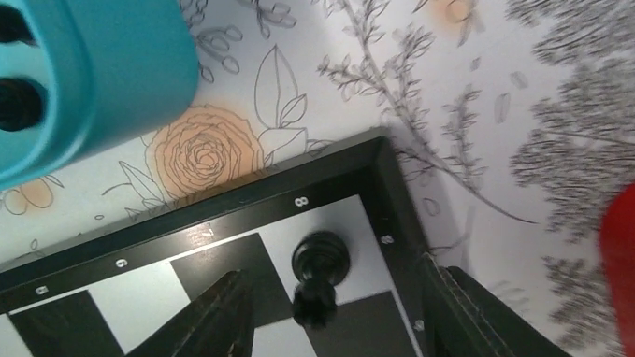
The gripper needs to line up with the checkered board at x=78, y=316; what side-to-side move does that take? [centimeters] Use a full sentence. The arm's lateral step to align the jaws with the checkered board at x=78, y=316 is 9.0 centimeters left.
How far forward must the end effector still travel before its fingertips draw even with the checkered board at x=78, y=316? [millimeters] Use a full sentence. The gripper's remaining advance to be level with the checkered board at x=78, y=316 is 23 millimeters.
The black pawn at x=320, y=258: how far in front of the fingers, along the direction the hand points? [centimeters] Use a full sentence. The gripper's remaining advance to be level with the black pawn at x=320, y=258 is 1.9 centimeters.
